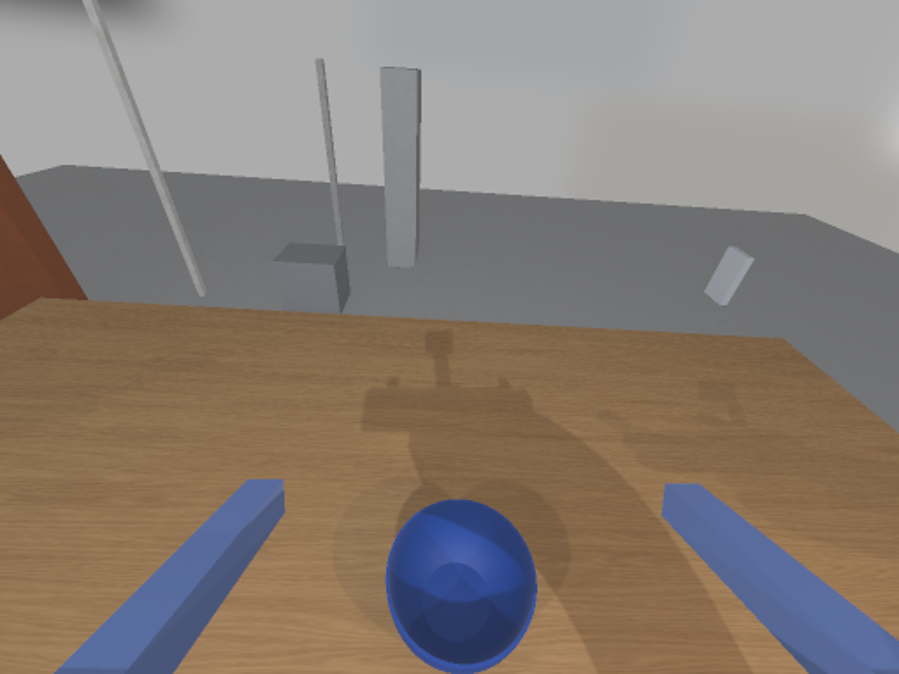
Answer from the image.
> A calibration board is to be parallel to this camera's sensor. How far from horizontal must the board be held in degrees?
54
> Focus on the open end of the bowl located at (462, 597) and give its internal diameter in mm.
123
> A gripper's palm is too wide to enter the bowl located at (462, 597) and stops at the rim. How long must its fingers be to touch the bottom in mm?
66
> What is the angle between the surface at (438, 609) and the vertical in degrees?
90
